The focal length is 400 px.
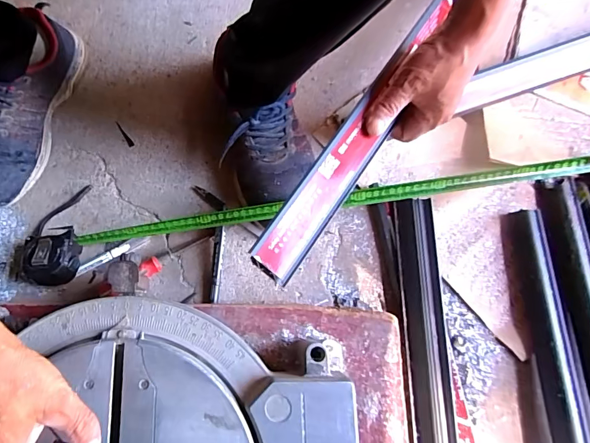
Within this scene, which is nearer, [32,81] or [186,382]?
[186,382]

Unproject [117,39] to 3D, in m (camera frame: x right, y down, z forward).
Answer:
(-0.284, -0.288, 0.611)

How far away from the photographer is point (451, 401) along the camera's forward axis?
1.650 ft

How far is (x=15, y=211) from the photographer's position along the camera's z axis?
0.511 meters

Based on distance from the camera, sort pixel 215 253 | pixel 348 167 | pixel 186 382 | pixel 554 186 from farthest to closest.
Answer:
pixel 554 186
pixel 215 253
pixel 348 167
pixel 186 382

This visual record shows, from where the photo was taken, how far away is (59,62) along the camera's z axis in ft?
1.717

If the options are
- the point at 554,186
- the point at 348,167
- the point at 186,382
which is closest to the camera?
the point at 186,382

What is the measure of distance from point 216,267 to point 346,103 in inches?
12.08

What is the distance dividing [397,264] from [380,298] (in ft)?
0.162

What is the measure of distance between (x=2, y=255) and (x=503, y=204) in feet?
2.254

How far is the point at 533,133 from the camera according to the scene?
64.3 centimetres

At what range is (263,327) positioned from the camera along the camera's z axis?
0.489 m

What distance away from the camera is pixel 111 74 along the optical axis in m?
0.594

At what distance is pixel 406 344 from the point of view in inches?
20.67

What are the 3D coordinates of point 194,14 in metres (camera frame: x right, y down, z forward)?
(-0.165, -0.329, 0.639)

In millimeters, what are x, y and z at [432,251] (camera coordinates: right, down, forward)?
(166, 39, 544)

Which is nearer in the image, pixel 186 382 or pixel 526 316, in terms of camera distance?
pixel 186 382

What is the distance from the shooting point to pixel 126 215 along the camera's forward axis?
0.533 metres

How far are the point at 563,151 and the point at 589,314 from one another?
234mm

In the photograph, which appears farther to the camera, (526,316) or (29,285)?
(526,316)

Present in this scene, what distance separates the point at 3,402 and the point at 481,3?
53.7 centimetres

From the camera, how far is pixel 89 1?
0.621 m

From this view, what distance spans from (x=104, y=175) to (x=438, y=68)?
1.428 feet
